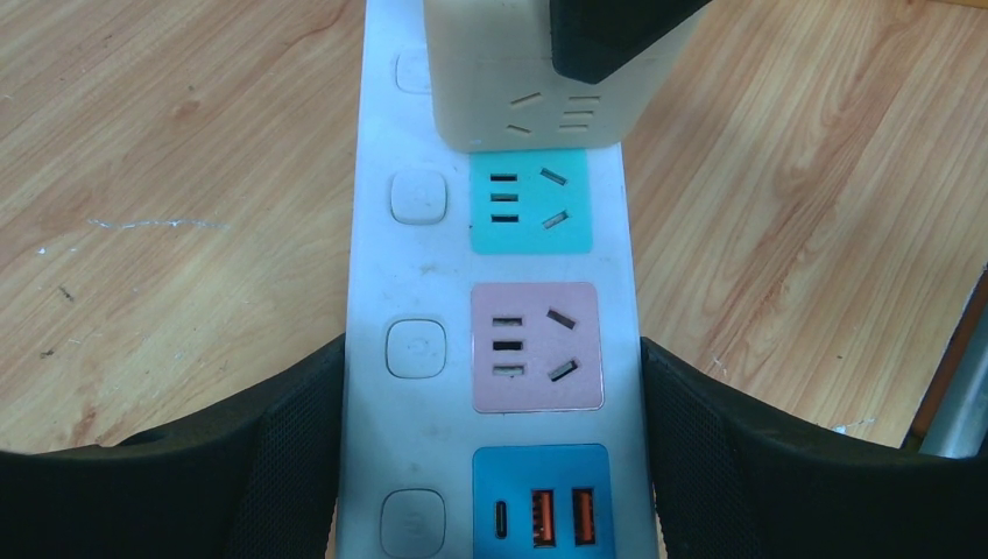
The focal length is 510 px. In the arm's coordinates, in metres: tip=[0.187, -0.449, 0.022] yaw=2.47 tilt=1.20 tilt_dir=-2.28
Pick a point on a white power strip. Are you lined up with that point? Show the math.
White power strip: pixel (458, 447)
Where the gripper would land, going straight down: (500, 347)
Offset right in the image ≈ -0.011 m
Offset up in the image ≈ -0.028 m
Image right, in the arm's axes = (cos(yaw), sin(yaw)) = (cos(2.47), sin(2.47)) = (-0.783, 0.622)
Image up, in the arm's axes = (-sin(yaw), cos(yaw)) = (-0.622, -0.783)
Move = offset right * image right + offset up * image up = -0.011 * (-0.783, 0.622) + (-0.028) * (-0.622, -0.783) = (0.026, 0.015) m
Target = tip + move = (0.187, -0.449) + (0.026, 0.015) = (0.213, -0.434) m
Distance to move = sqrt(0.026^2 + 0.015^2) = 0.030 m
Lined up (within 0.02 m)? 0.030 >= 0.02, so no
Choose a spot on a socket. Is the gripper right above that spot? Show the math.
Socket: pixel (533, 319)
Where the gripper would land, going straight down: (500, 347)
Offset right in the image ≈ 0.007 m
Offset up in the image ≈ 0.004 m
Image right, in the arm's axes = (cos(yaw), sin(yaw)) = (cos(2.47), sin(2.47)) = (-0.783, 0.622)
Image up, in the arm's axes = (-sin(yaw), cos(yaw)) = (-0.622, -0.783)
Move = offset right * image right + offset up * image up = 0.007 * (-0.783, 0.622) + 0.004 * (-0.622, -0.783) = (-0.008, 0.001) m
Target = tip + move = (0.187, -0.449) + (-0.008, 0.001) = (0.179, -0.448) m
Distance to move = sqrt((-0.008)^2 + 0.001^2) = 0.008 m
Lined up (within 0.02 m)? 0.008 < 0.02, so yes
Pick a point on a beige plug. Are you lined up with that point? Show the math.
Beige plug: pixel (509, 105)
Where the gripper would land, going straight down: (500, 347)
Offset right in the image ≈ -0.002 m
Offset up in the image ≈ 0.049 m
Image right, in the arm's axes = (cos(yaw), sin(yaw)) = (cos(2.47), sin(2.47)) = (-0.783, 0.622)
Image up, in the arm's axes = (-sin(yaw), cos(yaw)) = (-0.622, -0.783)
Move = offset right * image right + offset up * image up = -0.002 * (-0.783, 0.622) + 0.049 * (-0.622, -0.783) = (-0.029, -0.040) m
Target = tip + move = (0.187, -0.449) + (-0.029, -0.040) = (0.158, -0.489) m
Distance to move = sqrt((-0.029)^2 + (-0.040)^2) = 0.049 m
Lined up (within 0.02 m)? 0.049 >= 0.02, so no
